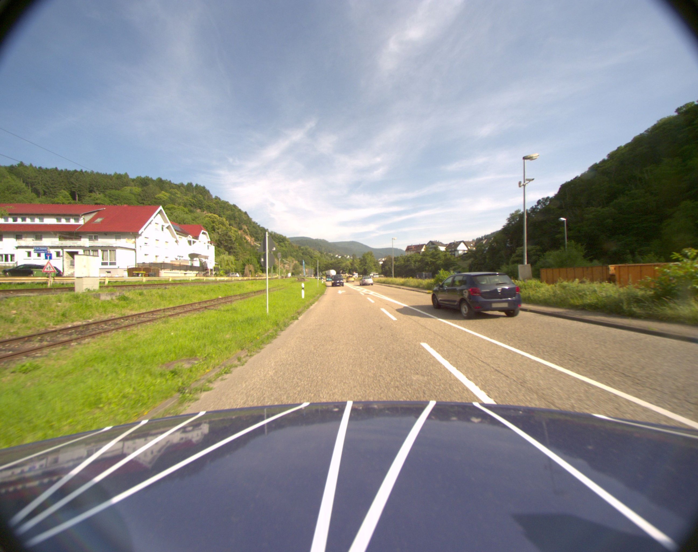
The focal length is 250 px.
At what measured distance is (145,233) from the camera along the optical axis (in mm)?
37341

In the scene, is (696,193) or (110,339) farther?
(696,193)

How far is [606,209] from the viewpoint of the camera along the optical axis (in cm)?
7011

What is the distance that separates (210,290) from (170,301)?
6.71 metres

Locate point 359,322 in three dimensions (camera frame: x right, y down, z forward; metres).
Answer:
(0.34, 1.58, 8.82)

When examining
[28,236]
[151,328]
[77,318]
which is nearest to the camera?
[151,328]

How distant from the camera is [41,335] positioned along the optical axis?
717 centimetres

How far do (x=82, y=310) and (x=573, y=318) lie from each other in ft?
55.2

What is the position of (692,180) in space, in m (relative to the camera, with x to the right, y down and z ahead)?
(80.93, -23.16, 58.04)

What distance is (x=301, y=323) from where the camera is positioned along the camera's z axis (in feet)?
30.2

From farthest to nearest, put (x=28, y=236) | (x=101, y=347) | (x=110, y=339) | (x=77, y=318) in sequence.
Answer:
(x=28, y=236) > (x=77, y=318) > (x=110, y=339) > (x=101, y=347)

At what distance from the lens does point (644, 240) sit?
66.7 meters

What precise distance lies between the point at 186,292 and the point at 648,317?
21.6m

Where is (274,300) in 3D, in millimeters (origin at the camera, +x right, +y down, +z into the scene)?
(-4824, 1389, 15637)

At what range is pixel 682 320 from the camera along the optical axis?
231 inches

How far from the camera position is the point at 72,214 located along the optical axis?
115 feet

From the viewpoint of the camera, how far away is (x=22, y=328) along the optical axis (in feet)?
23.4

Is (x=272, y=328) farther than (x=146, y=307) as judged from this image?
No

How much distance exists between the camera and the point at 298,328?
8.42 m

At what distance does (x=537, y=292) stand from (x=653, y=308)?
3.45m

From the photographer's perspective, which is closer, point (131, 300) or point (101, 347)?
point (101, 347)

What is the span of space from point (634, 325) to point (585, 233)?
96.3 metres

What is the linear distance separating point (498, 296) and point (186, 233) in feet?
182
